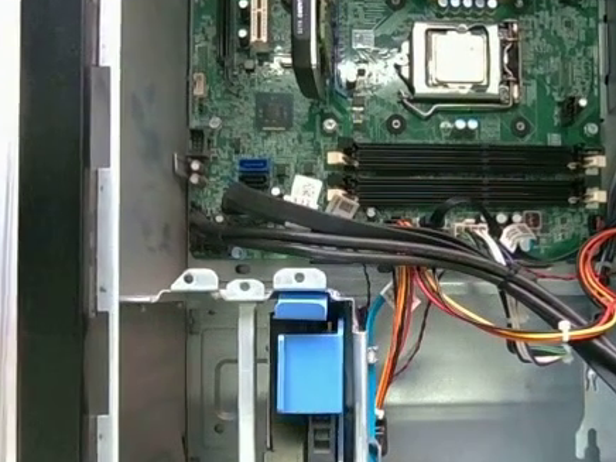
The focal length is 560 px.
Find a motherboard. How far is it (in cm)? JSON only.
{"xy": [385, 78], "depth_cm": 33.3}
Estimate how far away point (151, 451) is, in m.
0.263
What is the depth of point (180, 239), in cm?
30.8
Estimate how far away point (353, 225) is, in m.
0.260
